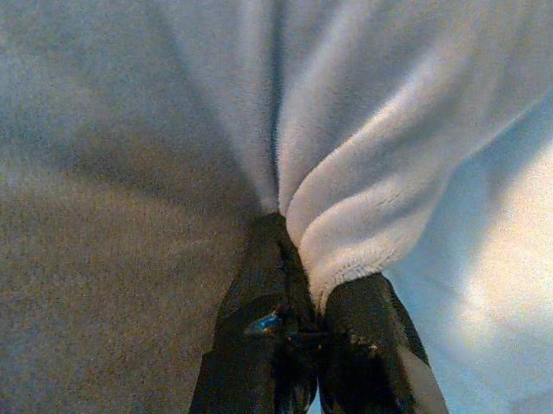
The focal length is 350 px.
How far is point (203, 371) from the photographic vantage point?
0.200ft

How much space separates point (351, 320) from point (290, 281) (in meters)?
0.013

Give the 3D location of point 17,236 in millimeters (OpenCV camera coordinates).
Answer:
(-50, 6, 68)

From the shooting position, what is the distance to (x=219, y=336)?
0.211ft

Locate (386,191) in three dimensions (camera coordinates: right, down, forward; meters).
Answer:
(0.022, -0.002, 0.070)

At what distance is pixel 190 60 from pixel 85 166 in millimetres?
32

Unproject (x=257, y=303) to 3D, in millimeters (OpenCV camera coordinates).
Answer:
(-3, 18, 65)

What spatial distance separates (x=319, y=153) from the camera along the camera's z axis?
78 mm

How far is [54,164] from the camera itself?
0.072 m

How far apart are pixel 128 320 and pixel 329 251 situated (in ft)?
0.151

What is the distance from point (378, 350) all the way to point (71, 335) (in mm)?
59

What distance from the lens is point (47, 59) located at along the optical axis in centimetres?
7.0

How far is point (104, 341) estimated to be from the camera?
72 millimetres

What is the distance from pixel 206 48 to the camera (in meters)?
0.076

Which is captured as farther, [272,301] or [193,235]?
[193,235]

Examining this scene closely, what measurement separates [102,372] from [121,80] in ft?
0.200

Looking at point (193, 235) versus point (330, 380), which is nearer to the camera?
point (330, 380)

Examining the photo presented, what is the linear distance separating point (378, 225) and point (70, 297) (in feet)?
0.208

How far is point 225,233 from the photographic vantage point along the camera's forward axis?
0.091 metres

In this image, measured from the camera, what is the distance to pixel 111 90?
2.94 inches
